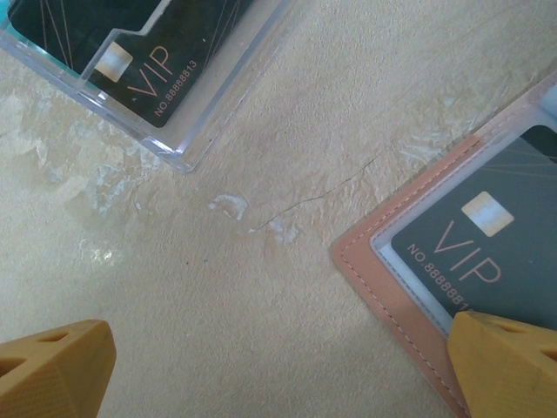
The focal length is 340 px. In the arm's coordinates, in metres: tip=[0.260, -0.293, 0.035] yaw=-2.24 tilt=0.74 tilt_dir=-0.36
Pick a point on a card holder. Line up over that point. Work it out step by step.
Card holder: pixel (401, 306)
Where the gripper would land: (293, 324)
Error right in the picture ≈ 0.034 m
Error up in the picture ≈ 0.007 m
Picture right, in the arm's axes = (cos(yaw), sin(yaw)) = (cos(-2.24), sin(-2.24)) = (-0.620, -0.784)
Picture up, in the arm's axes = (-sin(yaw), cos(yaw)) = (0.784, -0.620)
Move = error right * picture right + error up * picture up = 0.034 * (-0.620, -0.784) + 0.007 * (0.784, -0.620) = (-0.016, -0.031) m
Goal = tip + move = (0.260, -0.293) + (-0.016, -0.031) = (0.244, -0.324) m
Length of the move = sqrt((-0.016)^2 + (-0.031)^2) = 0.035 m
Lined up to begin with (within 0.02 m)? 0.035 >= 0.02, so no
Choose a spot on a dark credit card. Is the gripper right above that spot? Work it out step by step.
Dark credit card: pixel (480, 248)
Where the gripper would land: (293, 324)
Error right in the picture ≈ 0.056 m
Error up in the picture ≈ 0.023 m
Picture right, in the arm's axes = (cos(yaw), sin(yaw)) = (cos(-2.24), sin(-2.24)) = (-0.620, -0.784)
Picture up, in the arm's axes = (-sin(yaw), cos(yaw)) = (0.784, -0.620)
Move = error right * picture right + error up * picture up = 0.056 * (-0.620, -0.784) + 0.023 * (0.784, -0.620) = (-0.017, -0.058) m
Goal = tip + move = (0.260, -0.293) + (-0.017, -0.058) = (0.243, -0.351) m
Length of the move = sqrt((-0.017)^2 + (-0.058)^2) = 0.060 m
Lined up (within 0.02 m)? 0.060 >= 0.02, so no
